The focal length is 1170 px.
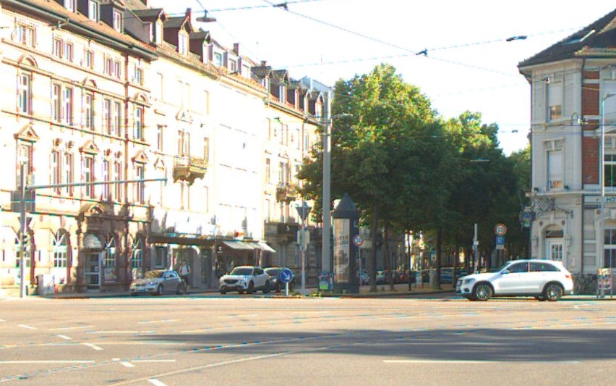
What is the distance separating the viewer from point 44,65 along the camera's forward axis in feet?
211

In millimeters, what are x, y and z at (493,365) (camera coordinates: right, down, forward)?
(2580, 2278, 16065)

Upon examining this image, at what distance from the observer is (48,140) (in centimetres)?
6420

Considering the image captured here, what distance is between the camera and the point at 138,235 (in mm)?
75500

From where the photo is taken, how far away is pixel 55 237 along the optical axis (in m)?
65.4

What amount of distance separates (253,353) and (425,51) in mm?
8802

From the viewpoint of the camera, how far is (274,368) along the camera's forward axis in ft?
49.9

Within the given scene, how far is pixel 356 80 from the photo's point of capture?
7131 centimetres

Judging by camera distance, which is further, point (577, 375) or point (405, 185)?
point (405, 185)

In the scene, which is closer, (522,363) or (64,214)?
(522,363)

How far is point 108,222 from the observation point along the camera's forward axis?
71.3m

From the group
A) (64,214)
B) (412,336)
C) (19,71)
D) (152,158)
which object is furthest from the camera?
(152,158)

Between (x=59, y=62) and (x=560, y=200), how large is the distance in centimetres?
2850

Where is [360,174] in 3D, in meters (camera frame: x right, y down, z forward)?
(3.05, -1.05, 67.87)

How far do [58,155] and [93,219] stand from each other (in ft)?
14.9

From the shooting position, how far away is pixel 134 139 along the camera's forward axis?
7470 centimetres

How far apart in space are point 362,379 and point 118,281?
6010cm

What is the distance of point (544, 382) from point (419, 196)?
55.5 meters

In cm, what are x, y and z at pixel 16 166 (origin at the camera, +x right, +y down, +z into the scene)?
(-1508, -130, 6108)

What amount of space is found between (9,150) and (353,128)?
19.4 m

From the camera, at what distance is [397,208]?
77.6 m

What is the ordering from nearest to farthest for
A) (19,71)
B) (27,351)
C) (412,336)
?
1. (27,351)
2. (412,336)
3. (19,71)
